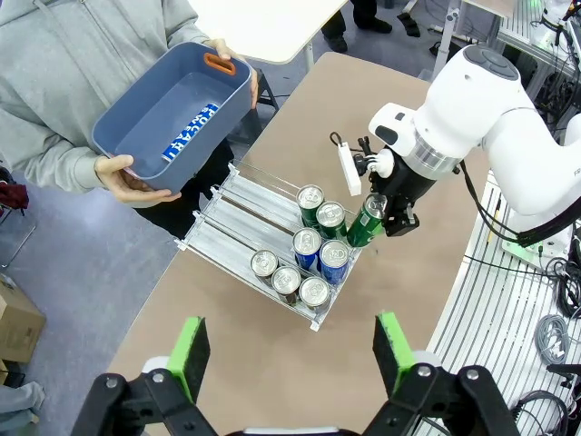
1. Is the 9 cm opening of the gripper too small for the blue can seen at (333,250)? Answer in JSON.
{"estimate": false}
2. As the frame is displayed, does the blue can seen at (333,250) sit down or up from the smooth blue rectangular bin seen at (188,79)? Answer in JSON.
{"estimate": "down"}
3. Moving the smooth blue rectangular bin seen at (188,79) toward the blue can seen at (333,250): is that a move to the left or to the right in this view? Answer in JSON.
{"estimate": "right"}
